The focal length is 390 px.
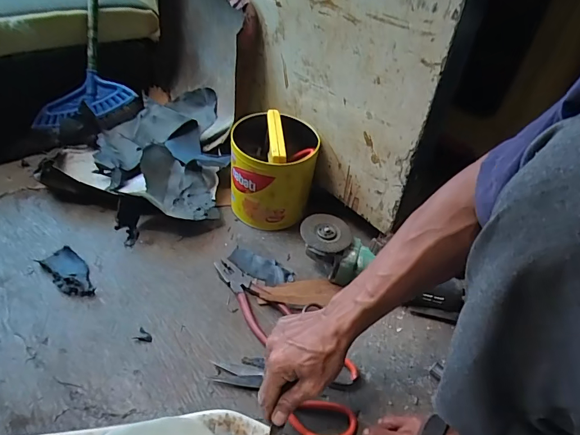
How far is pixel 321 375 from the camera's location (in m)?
0.413

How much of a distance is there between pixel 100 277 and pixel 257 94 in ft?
1.423

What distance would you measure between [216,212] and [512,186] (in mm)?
552

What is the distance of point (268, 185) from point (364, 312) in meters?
0.294

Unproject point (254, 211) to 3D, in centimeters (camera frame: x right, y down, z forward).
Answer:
(-6.2, -1.1, 68.9)

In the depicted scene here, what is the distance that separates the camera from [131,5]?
0.861 m

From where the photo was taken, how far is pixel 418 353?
57.7 centimetres

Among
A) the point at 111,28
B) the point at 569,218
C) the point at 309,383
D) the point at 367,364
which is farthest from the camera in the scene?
the point at 111,28

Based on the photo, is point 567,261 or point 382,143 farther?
point 382,143

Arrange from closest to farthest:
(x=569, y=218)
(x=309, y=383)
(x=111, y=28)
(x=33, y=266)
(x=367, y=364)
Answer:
1. (x=569, y=218)
2. (x=309, y=383)
3. (x=367, y=364)
4. (x=33, y=266)
5. (x=111, y=28)

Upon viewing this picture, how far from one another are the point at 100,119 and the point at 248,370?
2.017ft

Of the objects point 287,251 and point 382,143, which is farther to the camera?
point 287,251

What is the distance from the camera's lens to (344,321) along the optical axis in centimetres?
42.4

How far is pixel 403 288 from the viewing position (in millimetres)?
412

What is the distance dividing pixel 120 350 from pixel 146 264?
151mm

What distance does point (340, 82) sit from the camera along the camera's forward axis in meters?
0.593

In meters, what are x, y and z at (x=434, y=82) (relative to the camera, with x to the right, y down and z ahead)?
(0.176, -0.164, 0.479)

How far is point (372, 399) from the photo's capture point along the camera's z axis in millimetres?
521

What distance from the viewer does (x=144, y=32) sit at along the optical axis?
91.4cm

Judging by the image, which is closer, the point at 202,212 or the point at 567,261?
the point at 567,261

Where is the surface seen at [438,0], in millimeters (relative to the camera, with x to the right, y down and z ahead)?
(161, -235, 425)

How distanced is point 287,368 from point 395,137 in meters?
0.342

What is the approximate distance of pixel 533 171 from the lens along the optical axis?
211 mm
